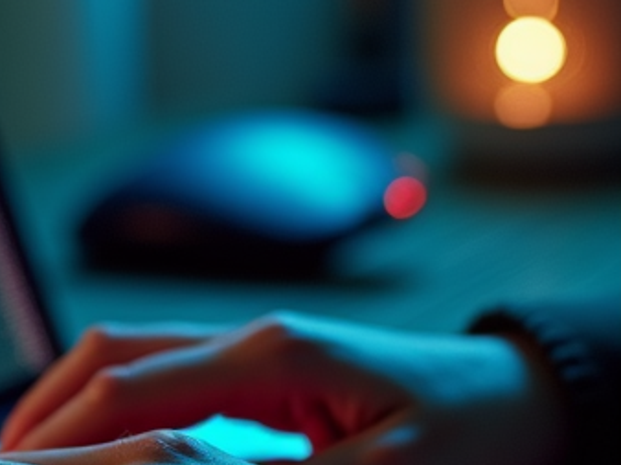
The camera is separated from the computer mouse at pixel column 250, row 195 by 852 millimeters.
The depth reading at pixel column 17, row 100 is 1126 millimeters.
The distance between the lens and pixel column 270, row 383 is 604 millimeters.
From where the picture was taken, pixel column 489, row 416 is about 609 millimeters away.
